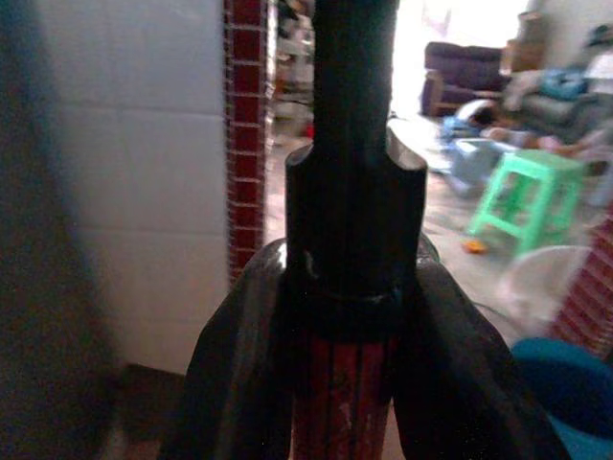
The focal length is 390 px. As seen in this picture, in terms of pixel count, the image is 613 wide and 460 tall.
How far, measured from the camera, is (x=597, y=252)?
3.308 feet

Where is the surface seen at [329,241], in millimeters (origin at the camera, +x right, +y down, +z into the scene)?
(3, 2, 61)

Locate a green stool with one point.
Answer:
[522, 196]

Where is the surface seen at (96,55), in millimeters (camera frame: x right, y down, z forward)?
(-341, -281, 624)

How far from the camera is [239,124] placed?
2.223ft

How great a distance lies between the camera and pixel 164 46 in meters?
0.620

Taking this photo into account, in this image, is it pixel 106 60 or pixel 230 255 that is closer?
pixel 106 60

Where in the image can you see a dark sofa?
(459,78)

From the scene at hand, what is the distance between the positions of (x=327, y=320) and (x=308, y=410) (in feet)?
0.078

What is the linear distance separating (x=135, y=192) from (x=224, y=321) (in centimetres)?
74.4

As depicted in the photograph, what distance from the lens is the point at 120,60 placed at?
629 mm

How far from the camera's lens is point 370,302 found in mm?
63

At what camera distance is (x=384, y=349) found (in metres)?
0.067

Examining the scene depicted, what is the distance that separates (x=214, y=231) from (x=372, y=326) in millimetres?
737

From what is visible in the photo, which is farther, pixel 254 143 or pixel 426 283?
pixel 254 143

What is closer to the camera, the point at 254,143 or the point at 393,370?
the point at 393,370

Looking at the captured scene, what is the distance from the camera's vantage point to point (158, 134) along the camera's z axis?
2.245 feet

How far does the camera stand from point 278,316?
0.213 ft

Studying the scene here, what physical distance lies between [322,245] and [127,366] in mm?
1006
